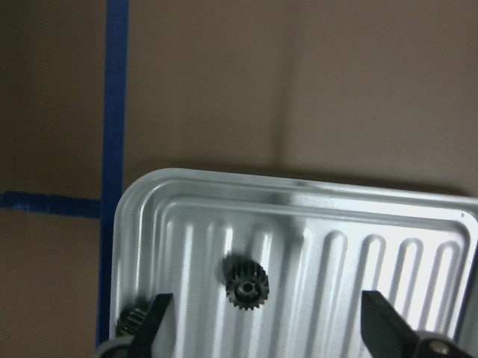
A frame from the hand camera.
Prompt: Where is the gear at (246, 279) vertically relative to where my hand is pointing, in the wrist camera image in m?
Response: Up by 0.007 m

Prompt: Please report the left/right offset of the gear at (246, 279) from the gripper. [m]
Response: Left by 0.009 m

